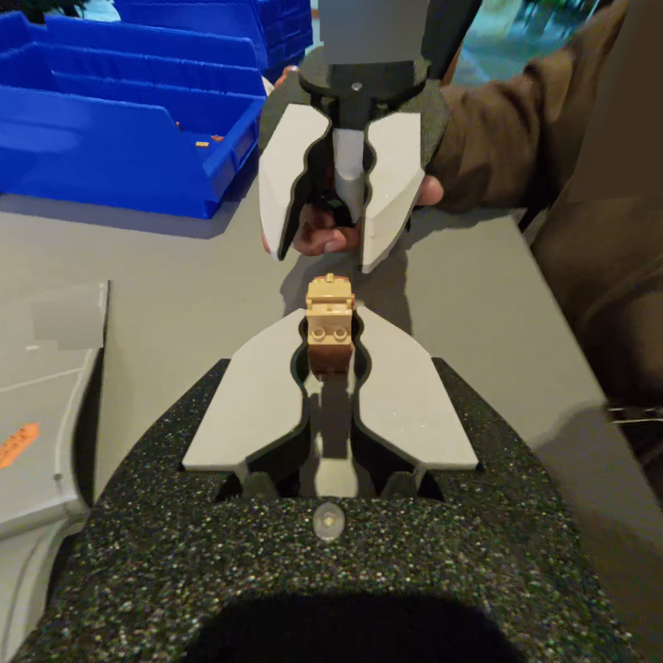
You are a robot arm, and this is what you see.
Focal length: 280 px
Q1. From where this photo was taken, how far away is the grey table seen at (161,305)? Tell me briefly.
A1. I'd say 23.3 cm.

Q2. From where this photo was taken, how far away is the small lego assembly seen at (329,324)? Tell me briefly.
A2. I'd say 10.0 cm.

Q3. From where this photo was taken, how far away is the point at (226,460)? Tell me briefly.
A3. I'd say 6.4 cm.

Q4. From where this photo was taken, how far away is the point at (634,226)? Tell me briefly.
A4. I'd say 19.5 cm.

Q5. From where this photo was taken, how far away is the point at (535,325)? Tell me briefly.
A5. I'd say 24.0 cm.

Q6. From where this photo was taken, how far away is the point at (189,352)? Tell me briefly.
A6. I'd say 21.0 cm.

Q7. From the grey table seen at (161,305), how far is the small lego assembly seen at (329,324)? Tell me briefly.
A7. About 19.5 cm apart.

